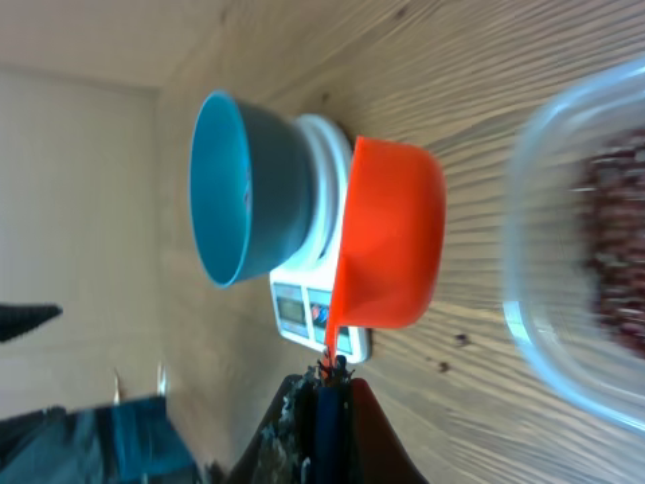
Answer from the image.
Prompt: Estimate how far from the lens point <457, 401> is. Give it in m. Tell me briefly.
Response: In camera coordinates, point <457, 401> has a depth of 0.288 metres.

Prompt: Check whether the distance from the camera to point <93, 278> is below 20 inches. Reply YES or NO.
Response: NO

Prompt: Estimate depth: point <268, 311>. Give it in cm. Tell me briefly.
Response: In this image, the depth of point <268, 311> is roughly 55.0 centimetres.

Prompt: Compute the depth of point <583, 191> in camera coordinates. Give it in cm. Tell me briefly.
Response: The camera sees point <583, 191> at a depth of 16.8 centimetres.

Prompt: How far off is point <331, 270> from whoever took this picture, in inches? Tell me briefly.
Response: From where the picture was taken, point <331, 270> is about 14.7 inches away.

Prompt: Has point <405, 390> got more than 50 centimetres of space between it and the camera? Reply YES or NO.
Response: NO

